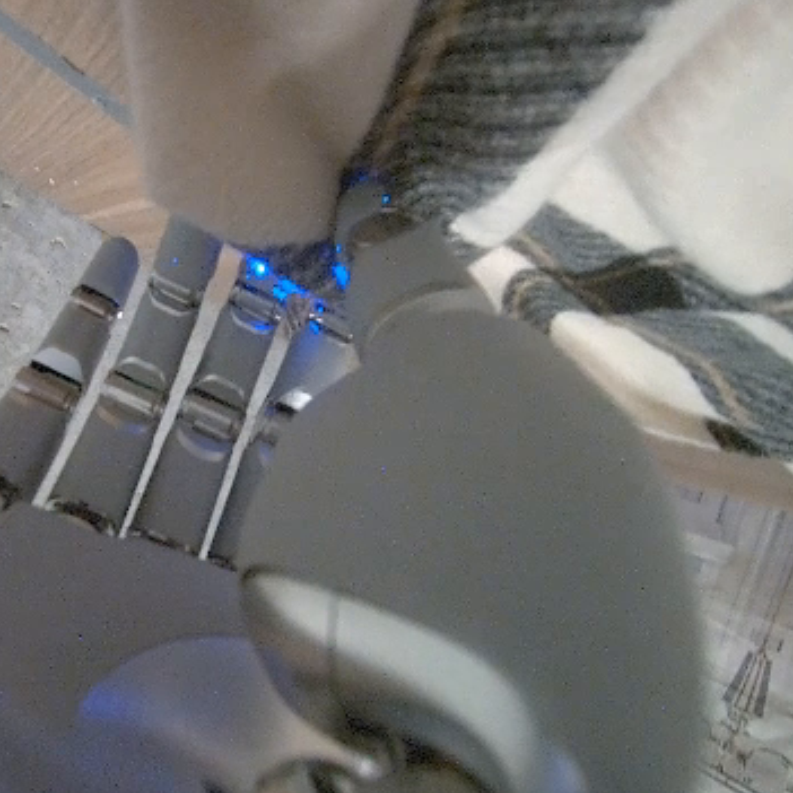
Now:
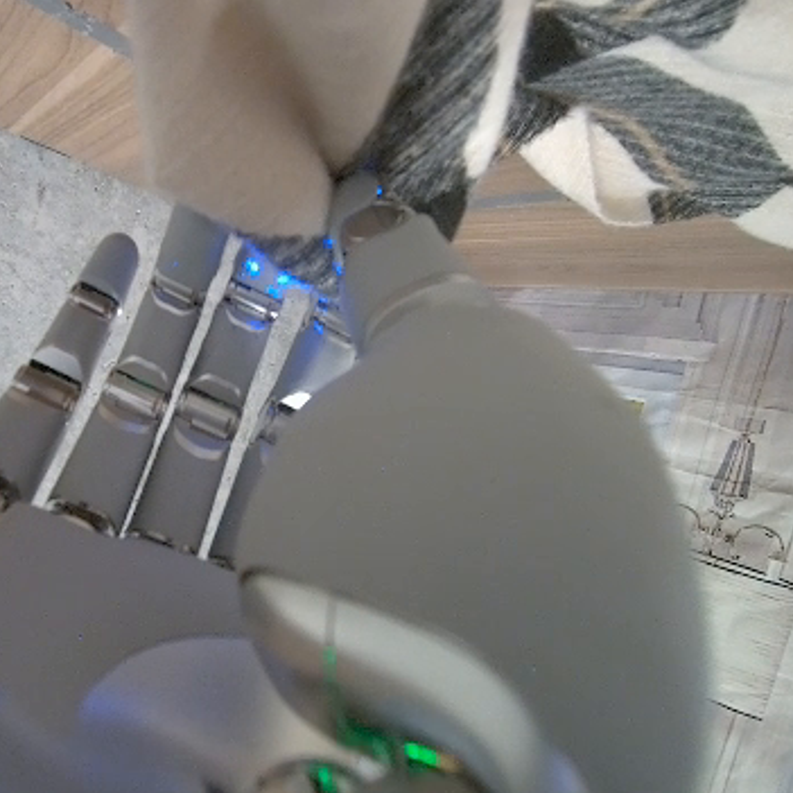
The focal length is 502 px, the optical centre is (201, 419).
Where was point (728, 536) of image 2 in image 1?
[740, 755]
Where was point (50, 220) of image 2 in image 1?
hidden
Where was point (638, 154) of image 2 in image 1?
[704, 391]
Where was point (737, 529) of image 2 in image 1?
[750, 749]
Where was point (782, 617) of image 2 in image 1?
out of view
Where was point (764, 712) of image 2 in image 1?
out of view
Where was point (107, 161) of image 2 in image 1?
hidden
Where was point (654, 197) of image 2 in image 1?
[710, 427]
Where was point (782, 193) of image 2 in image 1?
out of view
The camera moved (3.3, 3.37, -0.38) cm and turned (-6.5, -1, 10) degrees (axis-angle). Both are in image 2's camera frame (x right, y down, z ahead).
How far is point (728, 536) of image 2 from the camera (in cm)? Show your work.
In image 1: (740, 755)
Lens distortion: small, but non-square pixels can throw off triangulation
Depth ≈ 43.5 cm
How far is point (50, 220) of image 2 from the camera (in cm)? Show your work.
In image 1: hidden, so can't triangulate
Depth ≈ 47.6 cm
